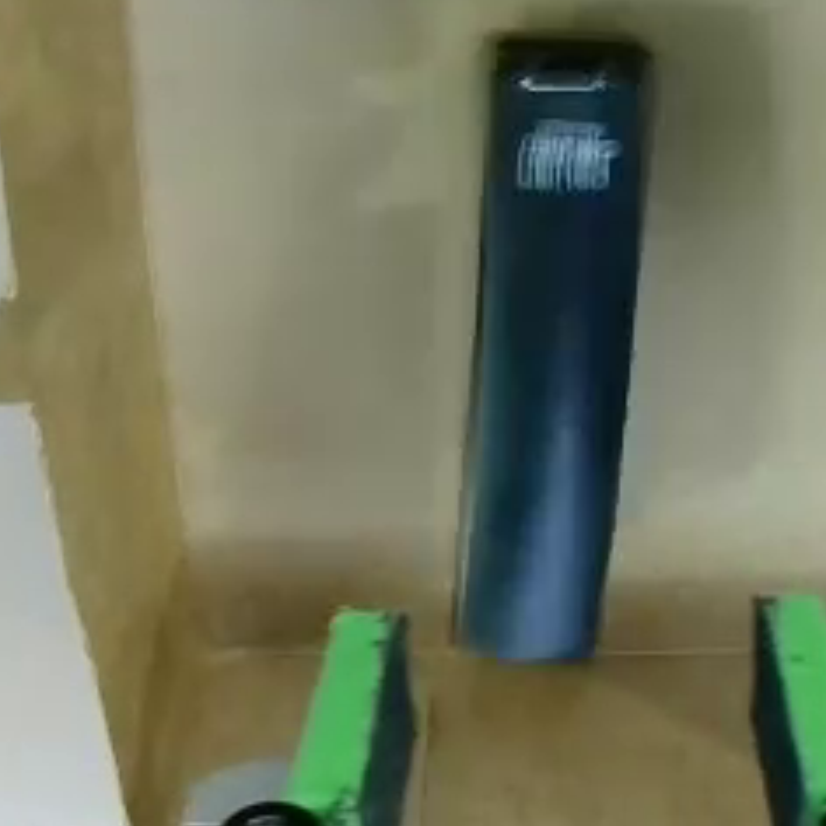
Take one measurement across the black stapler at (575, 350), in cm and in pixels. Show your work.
True size ≈ 3.0 cm
Edge pixels: (475, 344), (632, 354)
Size in pixels = √((632 − 475)² + (354 − 344)²) = 157 px
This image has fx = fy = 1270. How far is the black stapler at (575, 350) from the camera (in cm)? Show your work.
Depth = focal length × true size / size in pixels = 1270 × 3.0 / 157 = 24.3 cm
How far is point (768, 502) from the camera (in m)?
0.30
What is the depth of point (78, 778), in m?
0.33
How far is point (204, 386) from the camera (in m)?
0.29
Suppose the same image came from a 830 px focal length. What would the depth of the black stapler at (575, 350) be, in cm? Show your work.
Depth = focal length × true size / size in pixels = 830 × 3.0 / 157 = 15.9 cm
